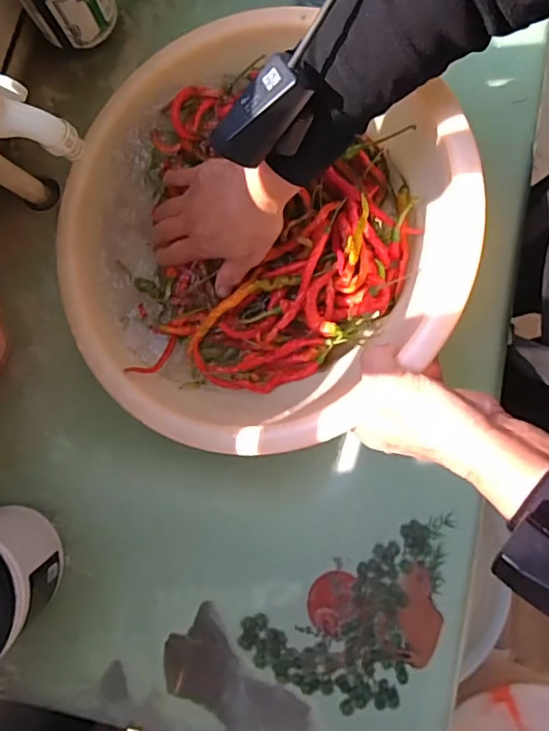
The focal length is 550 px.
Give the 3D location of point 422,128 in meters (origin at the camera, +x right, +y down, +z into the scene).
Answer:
(0.116, -0.187, 0.399)

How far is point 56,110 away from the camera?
46.5 centimetres

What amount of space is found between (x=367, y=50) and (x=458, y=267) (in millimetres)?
160

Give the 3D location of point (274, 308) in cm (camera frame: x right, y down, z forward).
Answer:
(0.0, -5.4, 47.0)

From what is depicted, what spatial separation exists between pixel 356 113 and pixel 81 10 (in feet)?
0.849

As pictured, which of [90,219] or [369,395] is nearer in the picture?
[369,395]

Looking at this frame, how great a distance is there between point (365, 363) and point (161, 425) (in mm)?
163

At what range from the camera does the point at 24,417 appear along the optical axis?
491 millimetres

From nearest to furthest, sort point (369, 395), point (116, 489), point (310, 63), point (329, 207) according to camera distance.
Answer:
point (310, 63) → point (369, 395) → point (329, 207) → point (116, 489)

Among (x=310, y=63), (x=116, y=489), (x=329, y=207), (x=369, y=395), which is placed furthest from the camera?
(x=116, y=489)

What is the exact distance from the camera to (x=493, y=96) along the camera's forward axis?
47.4cm

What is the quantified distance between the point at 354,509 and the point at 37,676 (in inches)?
10.44

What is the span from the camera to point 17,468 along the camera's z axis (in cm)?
49.4

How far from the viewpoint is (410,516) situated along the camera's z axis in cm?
48.5

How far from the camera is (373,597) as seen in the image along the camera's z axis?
1.582ft

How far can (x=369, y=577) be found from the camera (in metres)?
0.483

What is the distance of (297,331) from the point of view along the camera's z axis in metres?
0.480

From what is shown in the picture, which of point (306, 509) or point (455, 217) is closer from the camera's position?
point (455, 217)

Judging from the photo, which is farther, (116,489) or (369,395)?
(116,489)

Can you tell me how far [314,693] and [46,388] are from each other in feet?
1.036

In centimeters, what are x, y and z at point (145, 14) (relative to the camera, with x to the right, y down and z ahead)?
(-12.5, -33.4, 46.3)

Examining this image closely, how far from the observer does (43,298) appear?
0.482 meters

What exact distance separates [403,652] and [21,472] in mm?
334
